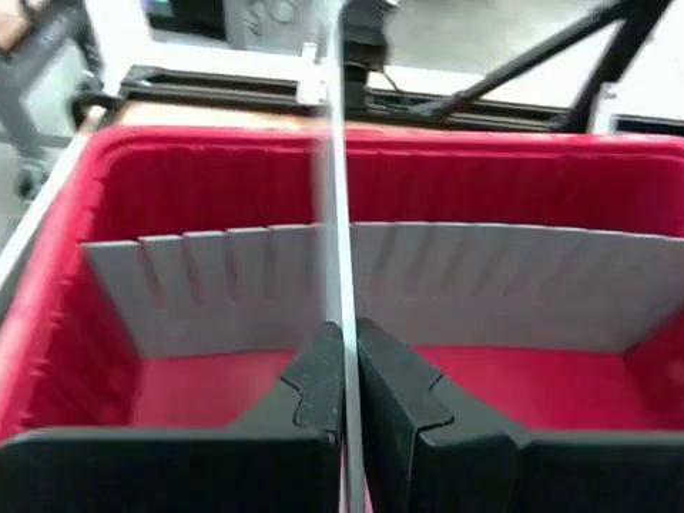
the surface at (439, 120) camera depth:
75 cm
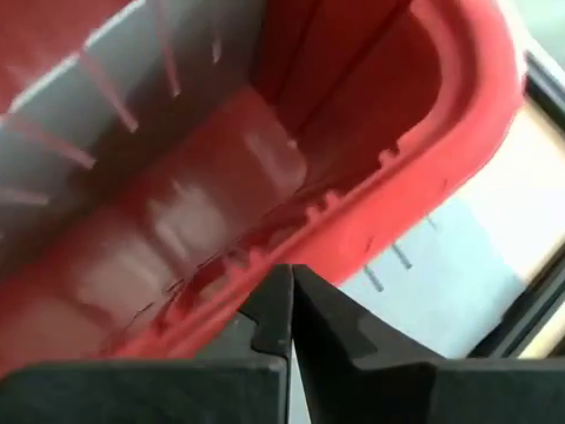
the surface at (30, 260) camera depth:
27 cm
